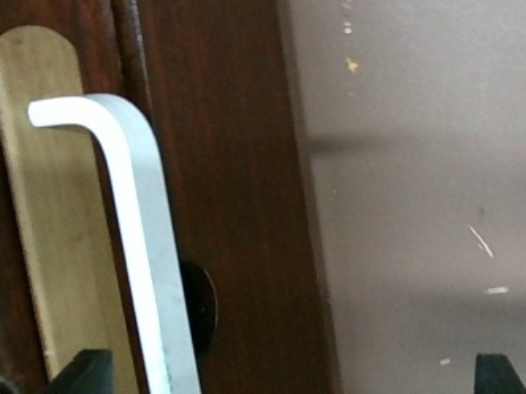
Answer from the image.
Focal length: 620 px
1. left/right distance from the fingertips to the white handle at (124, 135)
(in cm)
Relative to the jaws, the side-to-side position of the white handle at (124, 135) is 4.5 cm left.
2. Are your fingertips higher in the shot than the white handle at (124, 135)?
No.
